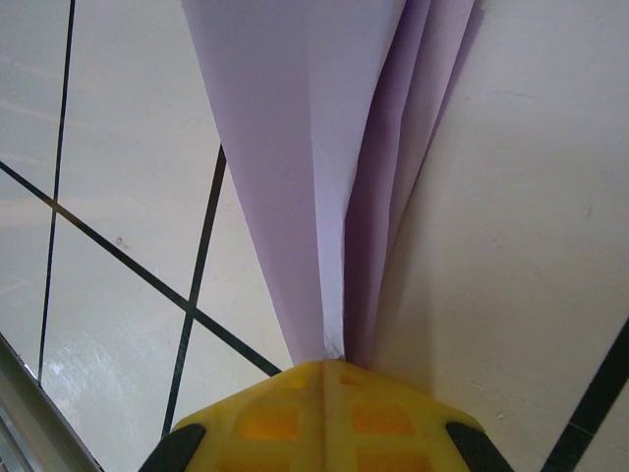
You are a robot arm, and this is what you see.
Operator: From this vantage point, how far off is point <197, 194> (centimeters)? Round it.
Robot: about 12 centimeters
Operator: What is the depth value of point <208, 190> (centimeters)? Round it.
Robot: about 12 centimeters
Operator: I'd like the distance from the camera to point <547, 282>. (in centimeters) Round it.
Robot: about 7 centimeters
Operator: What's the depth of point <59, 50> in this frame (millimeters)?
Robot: about 160 millimeters
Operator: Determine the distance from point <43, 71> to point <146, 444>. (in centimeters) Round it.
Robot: about 16 centimeters
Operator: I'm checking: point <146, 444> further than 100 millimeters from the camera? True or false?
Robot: true
